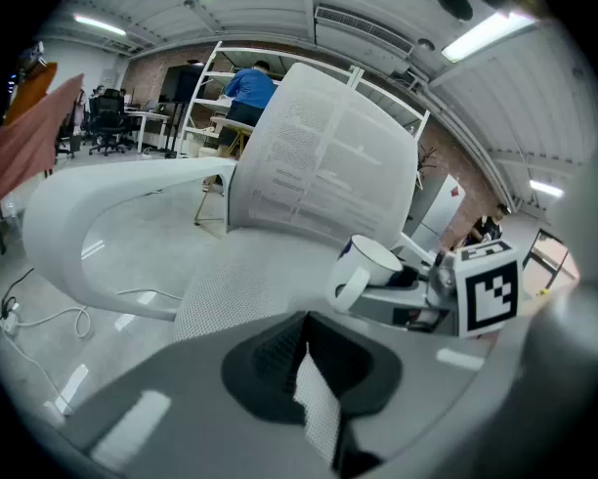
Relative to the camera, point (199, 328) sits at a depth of 133 millimetres.
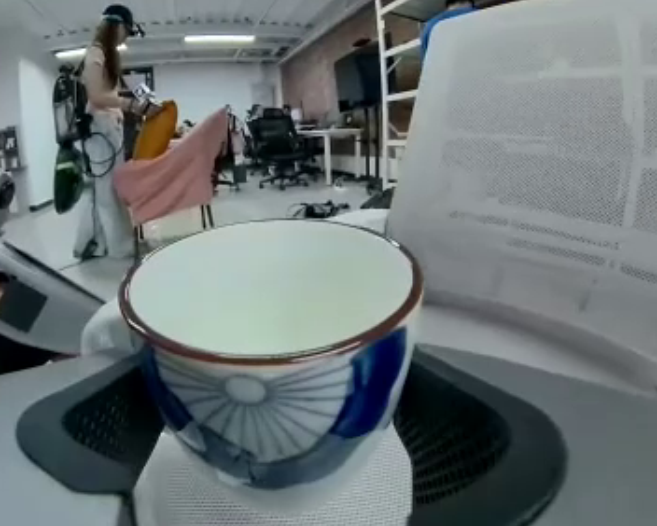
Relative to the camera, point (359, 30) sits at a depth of 3166 millimetres.
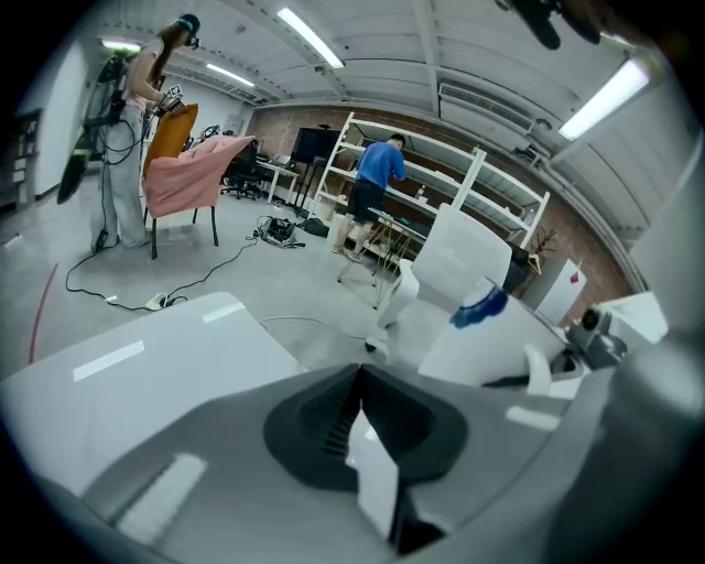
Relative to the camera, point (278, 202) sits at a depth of 3097 millimetres.
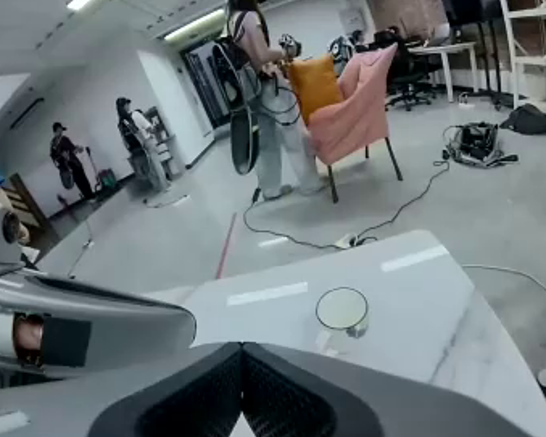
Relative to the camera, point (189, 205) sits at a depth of 2560 millimetres.
